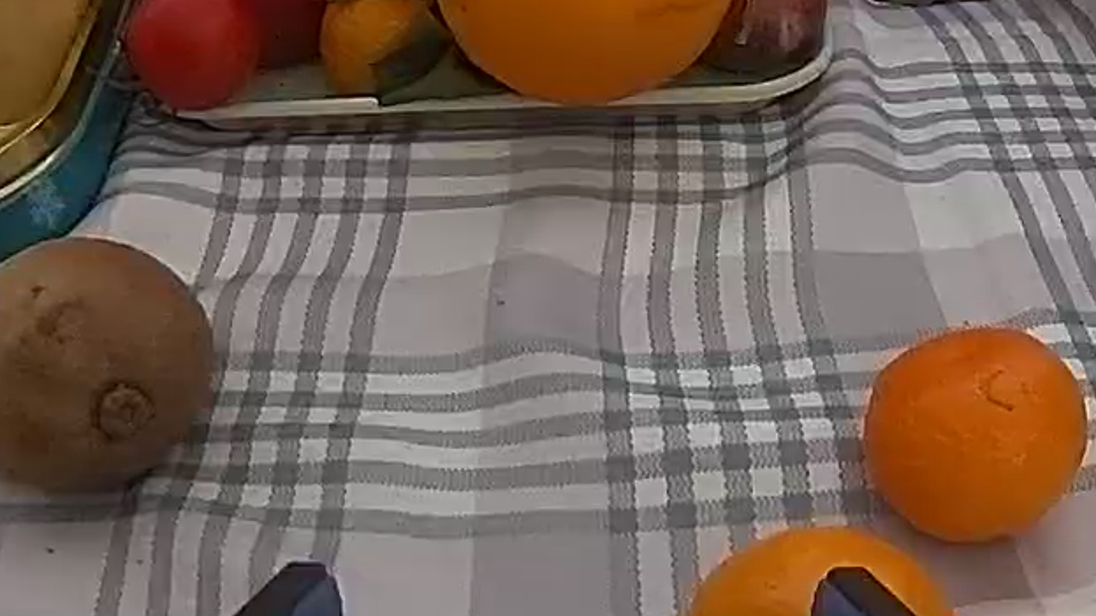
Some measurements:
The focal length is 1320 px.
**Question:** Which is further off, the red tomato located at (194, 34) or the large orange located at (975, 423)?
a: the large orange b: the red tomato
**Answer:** b

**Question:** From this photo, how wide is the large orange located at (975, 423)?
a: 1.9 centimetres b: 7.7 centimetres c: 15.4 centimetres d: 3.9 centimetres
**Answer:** d

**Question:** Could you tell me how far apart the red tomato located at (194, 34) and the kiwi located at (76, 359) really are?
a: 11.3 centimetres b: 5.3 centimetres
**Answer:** a

